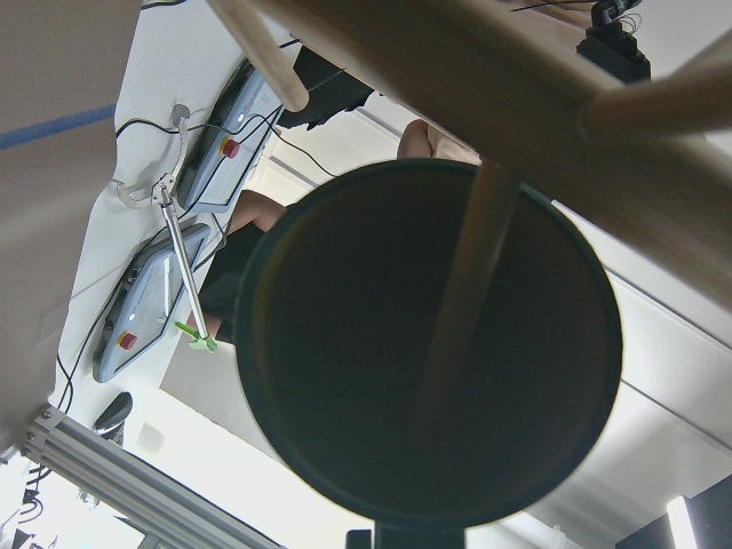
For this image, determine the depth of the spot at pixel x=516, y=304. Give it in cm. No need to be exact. Maybe 14 cm.
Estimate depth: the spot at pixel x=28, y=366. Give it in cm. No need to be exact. Looks like 49 cm.
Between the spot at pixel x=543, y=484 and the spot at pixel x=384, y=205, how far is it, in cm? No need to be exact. The distance is about 8 cm.
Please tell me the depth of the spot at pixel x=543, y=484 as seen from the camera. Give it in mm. I'd estimate 133 mm.
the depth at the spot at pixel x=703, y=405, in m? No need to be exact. About 2.47 m.
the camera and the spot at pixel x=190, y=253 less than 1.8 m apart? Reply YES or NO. YES
